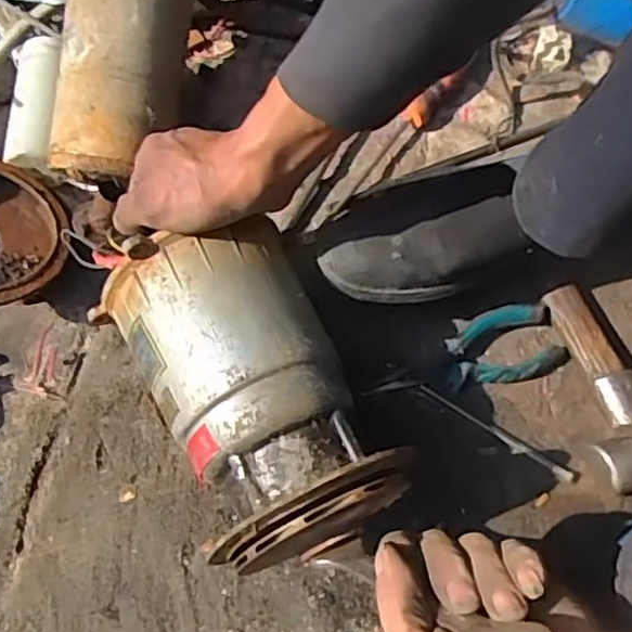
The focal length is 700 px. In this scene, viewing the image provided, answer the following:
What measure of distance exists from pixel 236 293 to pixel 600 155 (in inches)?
8.64

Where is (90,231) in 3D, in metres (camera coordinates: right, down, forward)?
(-0.191, -0.071, 0.585)

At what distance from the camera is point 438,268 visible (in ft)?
1.645

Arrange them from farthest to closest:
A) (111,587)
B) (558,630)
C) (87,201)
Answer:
1. (87,201)
2. (111,587)
3. (558,630)

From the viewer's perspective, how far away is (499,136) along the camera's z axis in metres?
0.664

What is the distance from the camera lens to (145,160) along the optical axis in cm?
44.3

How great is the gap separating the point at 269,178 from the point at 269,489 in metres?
0.182

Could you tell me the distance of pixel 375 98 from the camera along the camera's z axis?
14.53 inches

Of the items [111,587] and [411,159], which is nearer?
[111,587]

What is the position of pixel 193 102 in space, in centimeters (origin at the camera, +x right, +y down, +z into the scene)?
(-11.7, -20.2, 67.1)

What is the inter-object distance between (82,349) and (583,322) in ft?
1.340

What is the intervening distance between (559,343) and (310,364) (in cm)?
25.6

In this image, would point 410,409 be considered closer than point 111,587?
No

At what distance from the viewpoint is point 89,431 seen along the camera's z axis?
536 mm

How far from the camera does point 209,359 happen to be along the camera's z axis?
1.387ft

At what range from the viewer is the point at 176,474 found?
0.528 meters

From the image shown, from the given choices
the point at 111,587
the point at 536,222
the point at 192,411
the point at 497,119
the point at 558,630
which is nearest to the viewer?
the point at 558,630

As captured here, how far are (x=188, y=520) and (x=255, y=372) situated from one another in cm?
16.5

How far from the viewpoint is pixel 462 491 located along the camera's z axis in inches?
20.67

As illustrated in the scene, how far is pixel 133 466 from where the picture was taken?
528 mm

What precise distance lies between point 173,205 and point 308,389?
141 mm

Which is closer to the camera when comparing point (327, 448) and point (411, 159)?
point (327, 448)

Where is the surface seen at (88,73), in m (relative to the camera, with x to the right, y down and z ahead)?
(-0.174, -0.185, 0.536)
